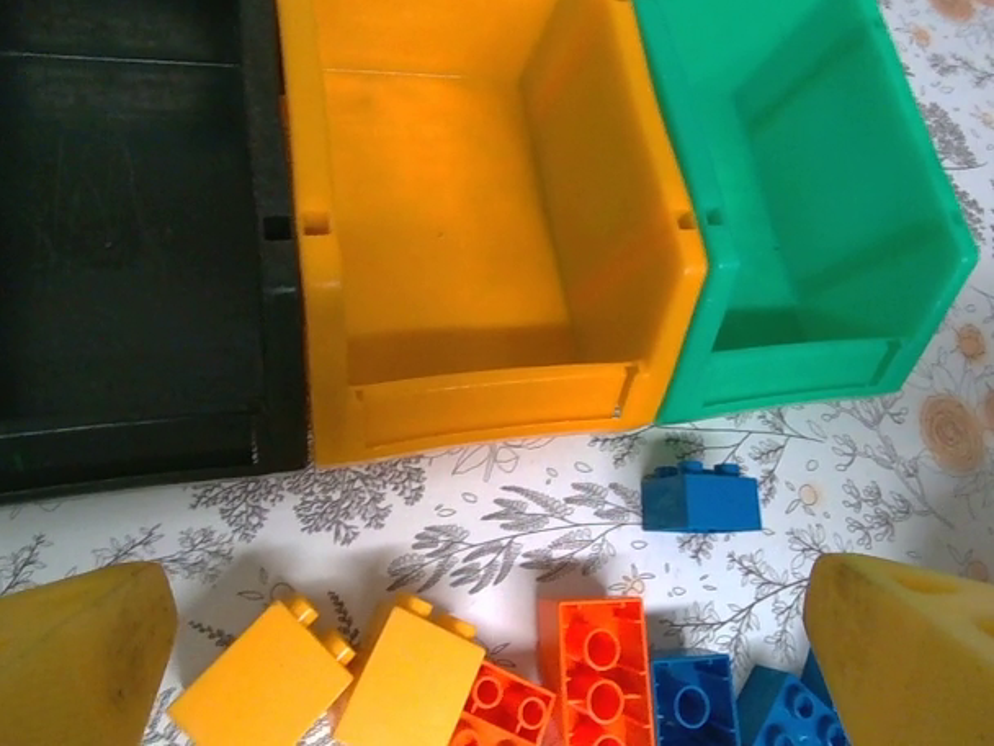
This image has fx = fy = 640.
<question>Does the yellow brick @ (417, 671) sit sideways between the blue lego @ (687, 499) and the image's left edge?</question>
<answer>Yes.</answer>
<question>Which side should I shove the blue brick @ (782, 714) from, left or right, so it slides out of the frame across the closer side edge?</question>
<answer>Left.</answer>
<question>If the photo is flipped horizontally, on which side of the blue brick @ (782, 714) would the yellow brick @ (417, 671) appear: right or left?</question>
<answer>Right.</answer>
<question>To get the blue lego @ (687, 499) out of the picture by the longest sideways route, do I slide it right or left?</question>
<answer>Left.</answer>
